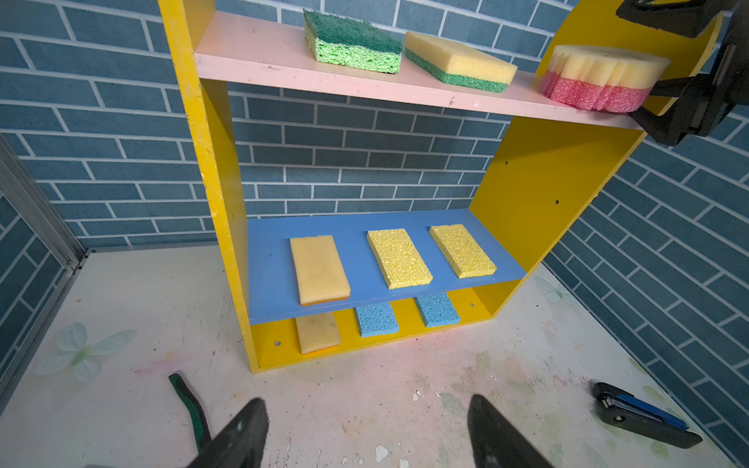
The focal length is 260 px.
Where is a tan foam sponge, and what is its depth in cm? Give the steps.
Position in the image: (321, 275)
Edge pixels: (295, 272), (342, 265)
Apparent size = √((342 − 295)² + (272 − 265)²) = 48 px
Actual size ≈ 6.8 cm
Depth = focal length × actual size / apparent size = 260 × 6.8 / 48 = 36.8 cm
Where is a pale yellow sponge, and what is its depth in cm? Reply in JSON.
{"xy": [404, 268], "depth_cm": 42.9}
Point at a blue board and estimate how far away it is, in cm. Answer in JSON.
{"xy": [274, 293], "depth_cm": 37.4}
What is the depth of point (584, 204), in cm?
39.7
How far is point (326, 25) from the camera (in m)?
0.205
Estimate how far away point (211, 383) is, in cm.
41.4
